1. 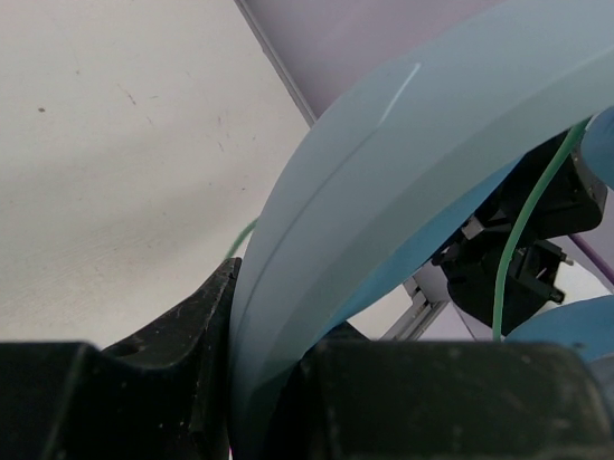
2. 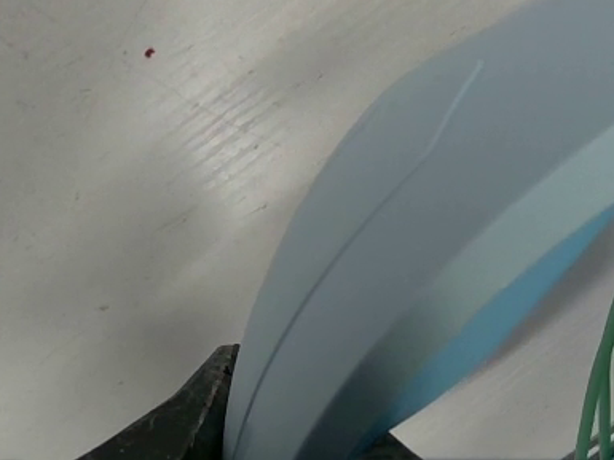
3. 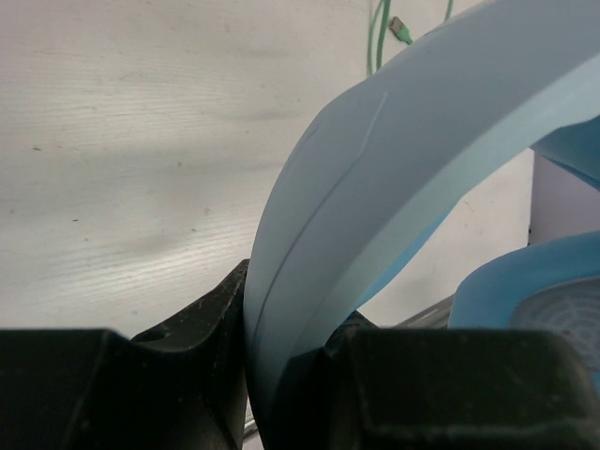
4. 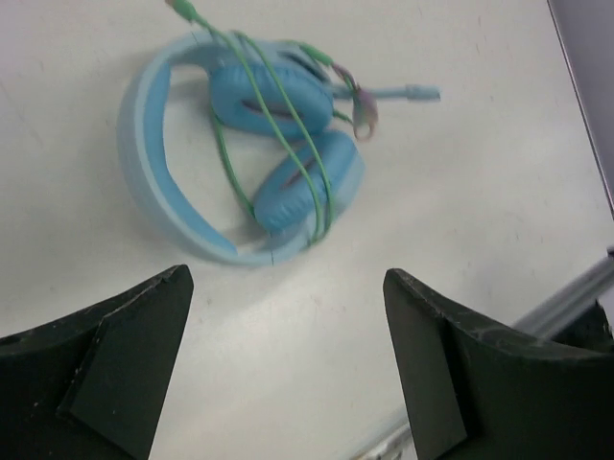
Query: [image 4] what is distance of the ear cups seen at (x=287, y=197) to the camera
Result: 12.0 in.
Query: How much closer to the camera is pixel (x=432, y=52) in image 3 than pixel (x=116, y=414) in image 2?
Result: 5.2 in.
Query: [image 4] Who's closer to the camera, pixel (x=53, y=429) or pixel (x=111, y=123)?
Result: Pixel (x=53, y=429).
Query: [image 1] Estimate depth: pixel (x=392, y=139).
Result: 2.5 in.
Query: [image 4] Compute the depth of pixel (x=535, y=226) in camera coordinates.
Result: 21.0 in.
